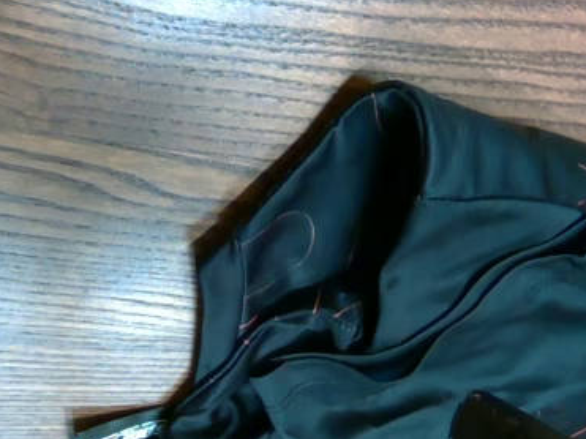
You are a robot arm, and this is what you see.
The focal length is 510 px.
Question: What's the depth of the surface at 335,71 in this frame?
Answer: about 168 millimeters

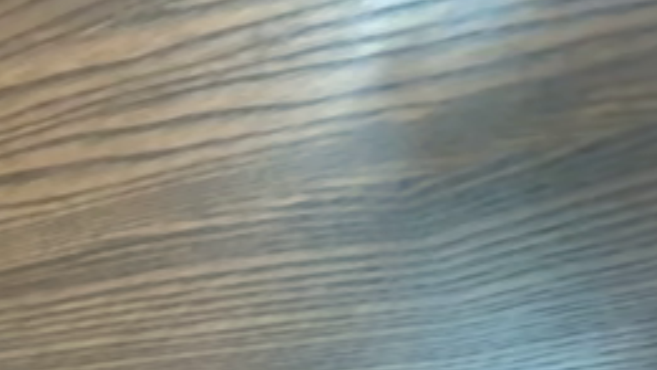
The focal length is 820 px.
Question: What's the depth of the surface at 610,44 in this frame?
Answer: about 232 millimeters

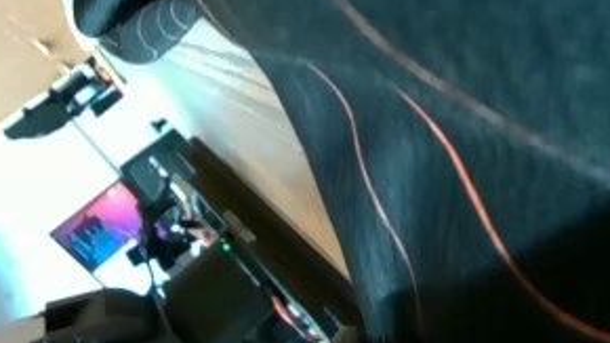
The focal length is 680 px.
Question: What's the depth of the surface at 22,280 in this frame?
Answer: about 3285 millimeters

